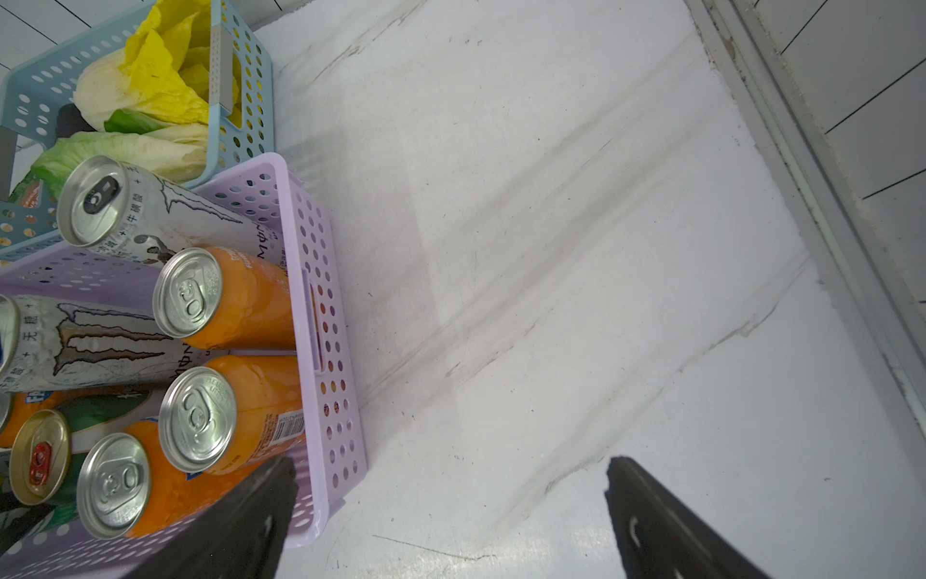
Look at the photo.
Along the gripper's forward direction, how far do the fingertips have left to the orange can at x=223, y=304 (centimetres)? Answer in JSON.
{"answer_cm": 11.1}
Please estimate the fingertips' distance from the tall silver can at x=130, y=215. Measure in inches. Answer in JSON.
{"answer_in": 9.1}
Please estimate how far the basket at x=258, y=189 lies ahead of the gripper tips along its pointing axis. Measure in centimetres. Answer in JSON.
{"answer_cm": 21.8}
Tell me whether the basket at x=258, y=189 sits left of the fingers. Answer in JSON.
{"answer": true}
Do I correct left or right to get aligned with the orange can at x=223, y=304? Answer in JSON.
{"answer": "left"}
